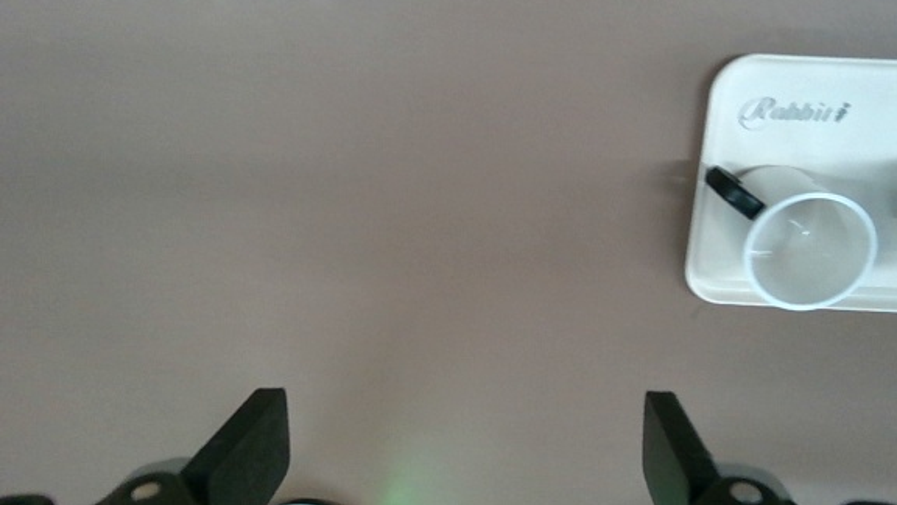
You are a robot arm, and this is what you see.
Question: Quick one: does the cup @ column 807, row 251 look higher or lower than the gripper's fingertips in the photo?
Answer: Higher.

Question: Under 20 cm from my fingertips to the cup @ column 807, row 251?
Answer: No.

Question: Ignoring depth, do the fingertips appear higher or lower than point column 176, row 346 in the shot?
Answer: Lower.

